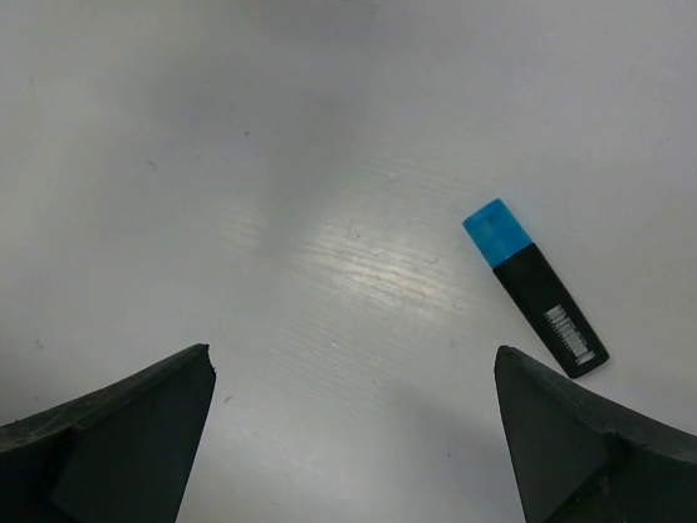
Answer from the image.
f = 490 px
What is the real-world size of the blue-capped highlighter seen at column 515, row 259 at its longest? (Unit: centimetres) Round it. 10 cm.
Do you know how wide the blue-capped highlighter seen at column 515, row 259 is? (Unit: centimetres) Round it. 3 cm.
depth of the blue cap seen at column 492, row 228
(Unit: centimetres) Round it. 27 cm.
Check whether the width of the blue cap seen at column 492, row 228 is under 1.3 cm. No.
